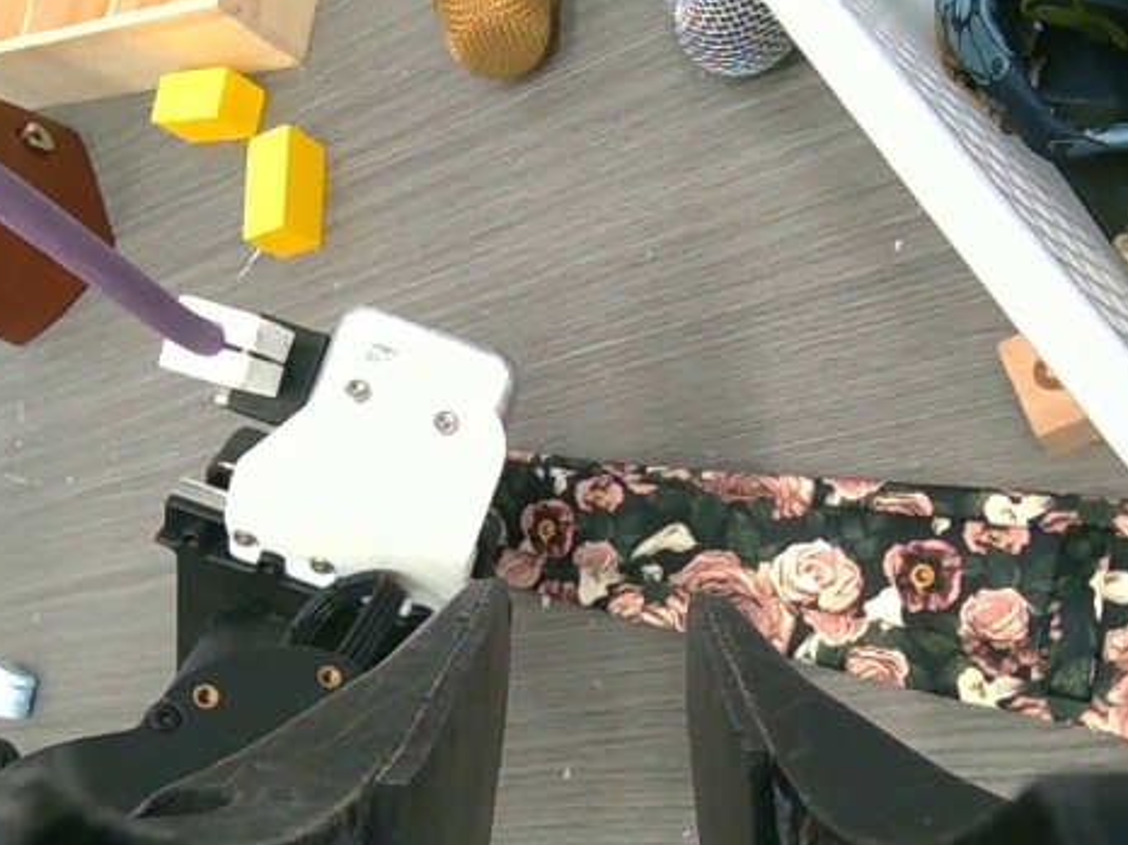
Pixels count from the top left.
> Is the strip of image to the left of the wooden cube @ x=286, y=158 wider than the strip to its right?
no
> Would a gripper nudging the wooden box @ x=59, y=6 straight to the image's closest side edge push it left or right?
left
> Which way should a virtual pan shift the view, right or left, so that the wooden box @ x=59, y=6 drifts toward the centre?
left
